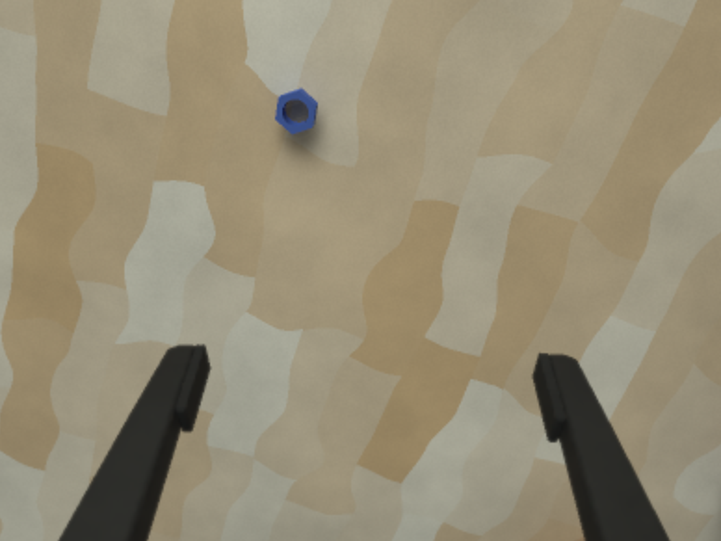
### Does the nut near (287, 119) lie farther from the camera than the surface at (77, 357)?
no

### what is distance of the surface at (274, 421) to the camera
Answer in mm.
262

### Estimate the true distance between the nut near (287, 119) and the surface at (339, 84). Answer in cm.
2.1

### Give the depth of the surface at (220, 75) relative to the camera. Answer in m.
0.202

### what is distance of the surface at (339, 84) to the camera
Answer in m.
0.201

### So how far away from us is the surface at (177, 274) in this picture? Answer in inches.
9.2

